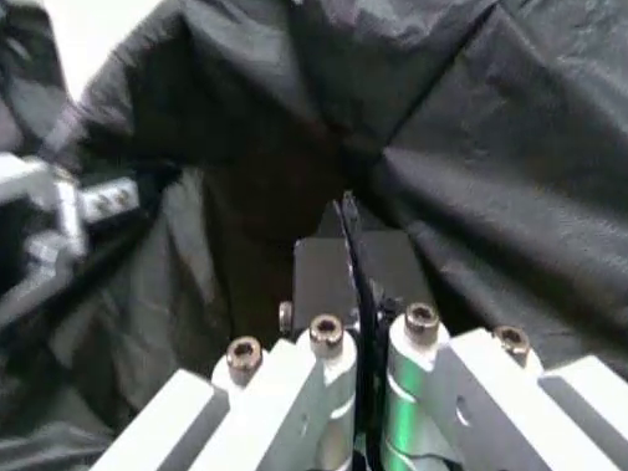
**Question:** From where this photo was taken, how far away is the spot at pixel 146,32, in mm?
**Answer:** 178 millimetres

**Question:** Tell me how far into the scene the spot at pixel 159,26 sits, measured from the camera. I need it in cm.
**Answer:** 17.8 centimetres

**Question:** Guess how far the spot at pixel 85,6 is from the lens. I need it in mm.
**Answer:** 542 millimetres

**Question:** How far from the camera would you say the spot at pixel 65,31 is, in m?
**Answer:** 0.581 metres

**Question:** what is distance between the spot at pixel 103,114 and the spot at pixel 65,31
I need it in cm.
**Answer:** 52.4 centimetres

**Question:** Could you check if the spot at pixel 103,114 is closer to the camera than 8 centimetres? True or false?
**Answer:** False

